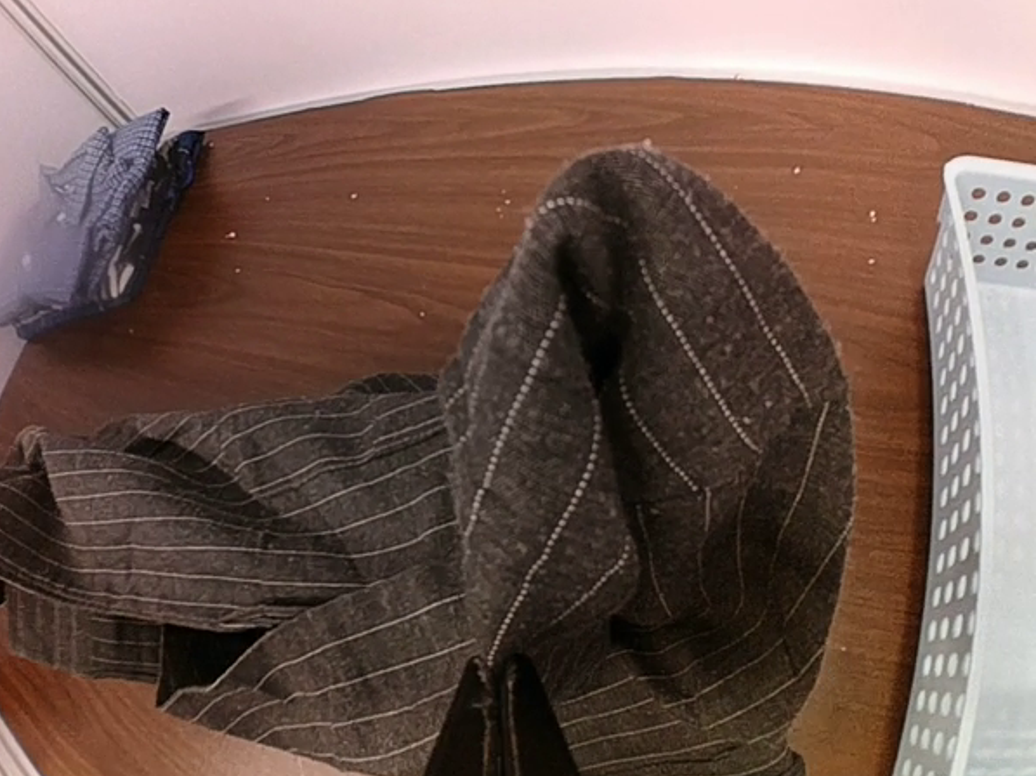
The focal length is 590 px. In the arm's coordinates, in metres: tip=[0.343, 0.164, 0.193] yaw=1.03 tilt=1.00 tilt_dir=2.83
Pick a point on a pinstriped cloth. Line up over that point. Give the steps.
Pinstriped cloth: at (609, 500)
Spot straight below the gripper: (633, 680)
Error right in the image ~ 0.022 m (measured in the arm's xy plane; from this camera angle, the point appears left of the landing spot)
Error up in the image ~ 0.029 m
Image right, in the arm's axes = (cos(yaw), sin(yaw)) = (cos(1.03), sin(1.03)) = (0.515, 0.857)
Image up, in the arm's axes = (-sin(yaw), cos(yaw)) = (-0.857, 0.515)
Move = error right * image right + error up * image up = 0.022 * (0.515, 0.857) + 0.029 * (-0.857, 0.515) = (-0.014, 0.034) m
New position = tip + move = (0.343, 0.164) + (-0.014, 0.034) = (0.329, 0.198) m
Distance to move = sqrt((-0.014)**2 + 0.034**2) = 0.037 m
Lined up already (within 0.02 m)? 0.037 >= 0.02, so no
